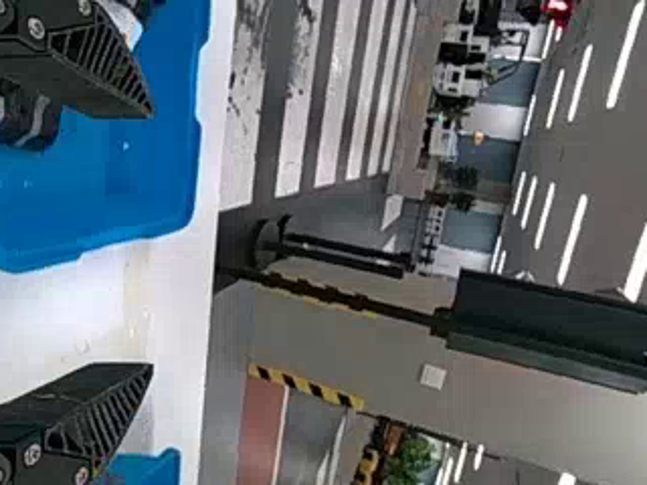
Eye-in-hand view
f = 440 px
Depth of the surface at (498, 67) minus depth of the surface at (488, 342) in m? Answer in JSON.
Answer:
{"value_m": 8.6}
Depth of the surface at (280, 188) minus depth of the surface at (484, 310) in m? Answer in JSON.
Answer:
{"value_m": 1.1}
Depth of the surface at (411, 126) minus depth of the surface at (375, 180) in m? Answer in JSON.
Answer:
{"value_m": 1.3}
What's the distance to the surface at (251, 399) from the camera position in m? Answer in JSON.
Answer:
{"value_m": 3.1}
Quick check: how far is the surface at (251, 399) from the surface at (488, 342) in m? Answer in JSON.
Answer:
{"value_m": 1.9}
